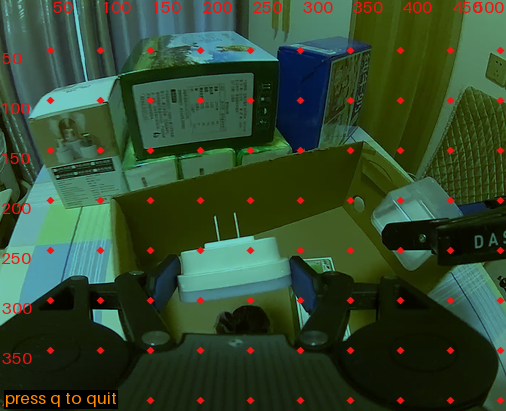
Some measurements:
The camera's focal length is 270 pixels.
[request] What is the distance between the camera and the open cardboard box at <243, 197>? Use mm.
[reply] 326
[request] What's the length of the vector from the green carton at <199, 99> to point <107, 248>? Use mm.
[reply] 252
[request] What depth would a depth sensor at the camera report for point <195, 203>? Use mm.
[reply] 300
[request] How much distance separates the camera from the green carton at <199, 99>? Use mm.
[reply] 315
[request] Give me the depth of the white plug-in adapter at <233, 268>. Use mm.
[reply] 137
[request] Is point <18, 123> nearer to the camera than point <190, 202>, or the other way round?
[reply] point <190, 202>
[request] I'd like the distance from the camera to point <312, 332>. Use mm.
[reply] 65
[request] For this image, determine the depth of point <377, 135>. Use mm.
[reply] 770
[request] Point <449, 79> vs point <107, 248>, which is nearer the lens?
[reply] point <107, 248>
